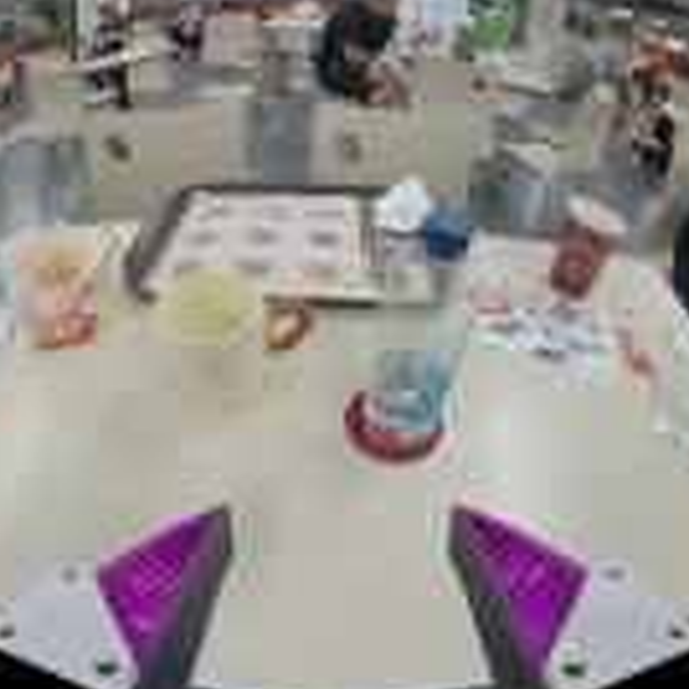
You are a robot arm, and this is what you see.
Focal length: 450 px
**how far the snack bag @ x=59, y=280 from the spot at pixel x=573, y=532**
62.3 cm

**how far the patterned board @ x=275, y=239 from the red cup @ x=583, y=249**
41.2 cm

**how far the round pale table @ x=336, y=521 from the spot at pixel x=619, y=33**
786.9 cm

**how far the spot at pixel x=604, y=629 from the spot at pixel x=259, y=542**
29.3 cm

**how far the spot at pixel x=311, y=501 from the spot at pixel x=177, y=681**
27.9 cm

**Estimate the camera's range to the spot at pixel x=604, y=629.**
6.6 cm

